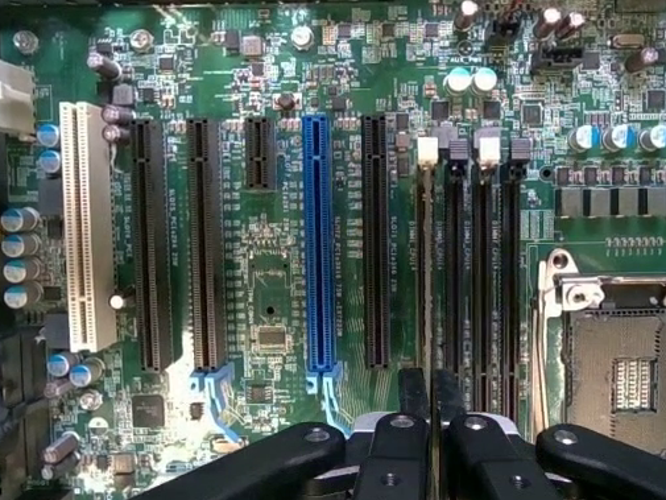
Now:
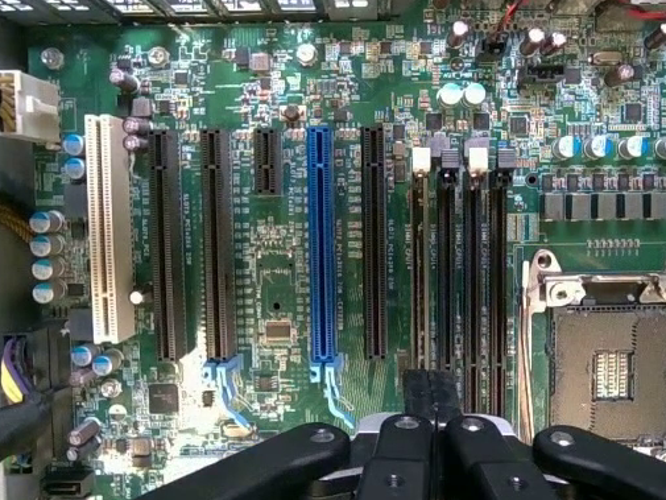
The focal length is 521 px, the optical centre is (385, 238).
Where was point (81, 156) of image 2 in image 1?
[56, 148]
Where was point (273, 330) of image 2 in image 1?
[266, 337]
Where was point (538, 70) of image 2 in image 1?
[554, 54]
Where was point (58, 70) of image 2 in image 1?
[32, 55]
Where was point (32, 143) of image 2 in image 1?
[4, 134]
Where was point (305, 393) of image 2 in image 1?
[301, 405]
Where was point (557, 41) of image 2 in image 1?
[574, 22]
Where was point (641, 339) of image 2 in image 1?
[665, 346]
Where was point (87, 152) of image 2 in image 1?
[63, 143]
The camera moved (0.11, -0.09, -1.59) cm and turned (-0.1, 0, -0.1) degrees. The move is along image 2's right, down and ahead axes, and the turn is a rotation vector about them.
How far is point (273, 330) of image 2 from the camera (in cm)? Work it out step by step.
In image 1: (266, 337)
Lens distortion: small
With the camera's turn undone = (266, 337) rotated by (0.1, 0, 0.1) degrees = (266, 336)
Parallax in x = 266 − 273 = -7 px, too small to triangulate
Depth by eye ≈ 20.7 cm
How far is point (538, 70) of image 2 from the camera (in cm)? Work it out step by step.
In image 1: (554, 54)
Lens distortion: small
With the camera's turn undone = (554, 54) rotated by (0.1, 0, 0.1) degrees = (554, 53)
Parallax in y = 53 − 70 = -17 px
Pixels from centre = 53 − 238 = -185 px
Depth = (focal length × move down − pixels from centre × move ahead) / parallax = (521 × (-0.09) − (-185) × (-1.59)) / (-17) = (-46.89 − 294.15) / (-17) = -341.04 / (-17) = 20.1 cm
